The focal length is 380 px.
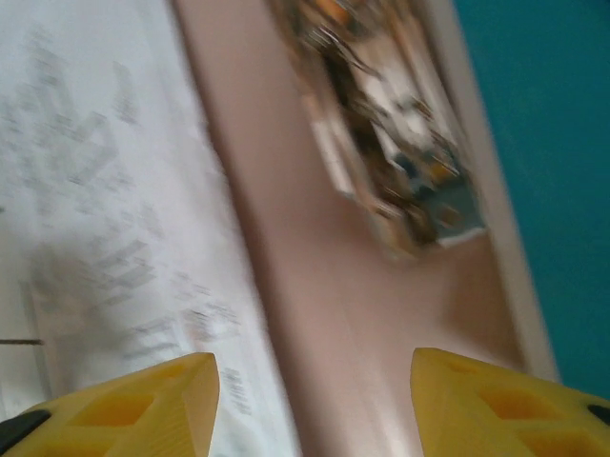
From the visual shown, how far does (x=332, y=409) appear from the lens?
5.14 inches

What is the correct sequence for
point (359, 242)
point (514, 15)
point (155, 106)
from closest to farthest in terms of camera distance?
point (514, 15), point (359, 242), point (155, 106)

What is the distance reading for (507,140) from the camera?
9.1cm

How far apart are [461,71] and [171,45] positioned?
0.383ft

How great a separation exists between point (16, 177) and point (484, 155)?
0.286 meters

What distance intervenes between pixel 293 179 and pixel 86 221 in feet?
0.461

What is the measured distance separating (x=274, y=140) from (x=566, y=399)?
10.6 centimetres

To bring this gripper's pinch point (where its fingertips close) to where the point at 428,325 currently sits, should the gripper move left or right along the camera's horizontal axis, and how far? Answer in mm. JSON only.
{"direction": "right", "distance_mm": 34}

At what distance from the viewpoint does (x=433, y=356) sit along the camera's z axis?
0.083 m

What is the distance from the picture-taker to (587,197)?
0.084 meters

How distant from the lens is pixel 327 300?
0.126 metres

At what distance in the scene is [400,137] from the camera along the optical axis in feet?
0.348

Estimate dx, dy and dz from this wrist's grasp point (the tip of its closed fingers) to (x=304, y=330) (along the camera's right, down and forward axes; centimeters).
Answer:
(-0.2, 0.0, 4.0)

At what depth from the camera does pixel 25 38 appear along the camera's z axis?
222 millimetres

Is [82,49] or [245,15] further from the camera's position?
[82,49]

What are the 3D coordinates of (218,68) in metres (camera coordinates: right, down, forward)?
(-0.032, -0.062, 0.141)

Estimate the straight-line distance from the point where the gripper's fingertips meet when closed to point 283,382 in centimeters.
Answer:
5.4

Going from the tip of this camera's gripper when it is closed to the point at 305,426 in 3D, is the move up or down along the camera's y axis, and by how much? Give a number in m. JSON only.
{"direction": "down", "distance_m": 0.037}

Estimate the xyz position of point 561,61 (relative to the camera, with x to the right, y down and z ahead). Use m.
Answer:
(0.058, -0.038, 0.084)

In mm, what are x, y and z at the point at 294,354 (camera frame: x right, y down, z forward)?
(-4, 44, 136)

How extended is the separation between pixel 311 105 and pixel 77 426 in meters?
0.102

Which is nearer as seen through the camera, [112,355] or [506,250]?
[506,250]

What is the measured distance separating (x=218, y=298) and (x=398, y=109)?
100mm

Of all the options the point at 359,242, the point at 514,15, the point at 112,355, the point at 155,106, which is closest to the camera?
the point at 514,15

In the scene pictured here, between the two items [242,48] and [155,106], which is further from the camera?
[155,106]

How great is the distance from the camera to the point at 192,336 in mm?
167

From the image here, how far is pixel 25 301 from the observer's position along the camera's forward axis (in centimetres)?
26.7
